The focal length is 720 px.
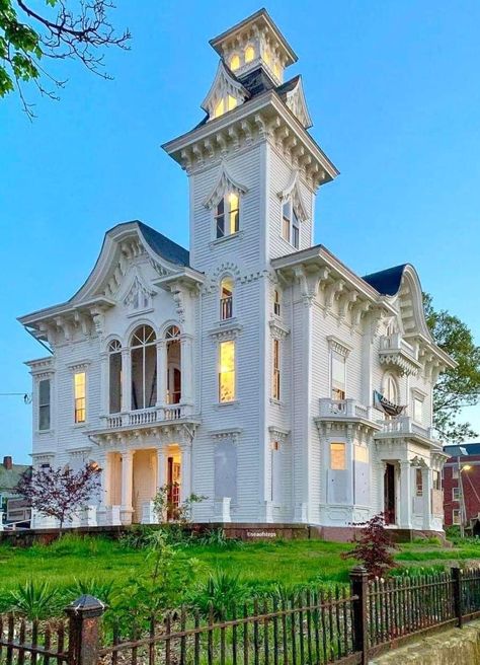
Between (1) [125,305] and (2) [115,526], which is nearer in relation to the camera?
(2) [115,526]

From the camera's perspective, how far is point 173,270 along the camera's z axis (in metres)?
27.9

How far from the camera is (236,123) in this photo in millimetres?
27562

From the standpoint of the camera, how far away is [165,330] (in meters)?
28.9

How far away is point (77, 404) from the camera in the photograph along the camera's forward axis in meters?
32.3

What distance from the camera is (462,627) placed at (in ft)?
32.4

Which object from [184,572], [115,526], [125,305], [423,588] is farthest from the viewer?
[125,305]

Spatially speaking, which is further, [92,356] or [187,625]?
[92,356]

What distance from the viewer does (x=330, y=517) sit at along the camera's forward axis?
25641 millimetres

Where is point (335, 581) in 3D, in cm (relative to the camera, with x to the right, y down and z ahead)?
(152, 396, 1149)

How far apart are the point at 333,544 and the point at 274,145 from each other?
1507cm

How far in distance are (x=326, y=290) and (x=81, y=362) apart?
11761 mm

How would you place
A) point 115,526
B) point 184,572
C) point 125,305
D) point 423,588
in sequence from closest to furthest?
point 184,572 < point 423,588 < point 115,526 < point 125,305

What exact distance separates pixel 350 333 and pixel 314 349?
3.77 m

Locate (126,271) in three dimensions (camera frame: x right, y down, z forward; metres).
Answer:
(-4.91, -2.64, 31.11)

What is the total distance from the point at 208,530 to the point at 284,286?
373 inches

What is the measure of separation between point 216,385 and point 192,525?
5668mm

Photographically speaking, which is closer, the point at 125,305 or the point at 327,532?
the point at 327,532

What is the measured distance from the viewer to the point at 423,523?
103ft

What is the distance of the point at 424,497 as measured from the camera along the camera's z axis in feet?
104

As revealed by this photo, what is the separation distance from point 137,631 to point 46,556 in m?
15.6

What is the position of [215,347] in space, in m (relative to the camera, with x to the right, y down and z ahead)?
(-0.93, 0.55, 27.16)

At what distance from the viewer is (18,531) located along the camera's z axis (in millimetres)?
26203
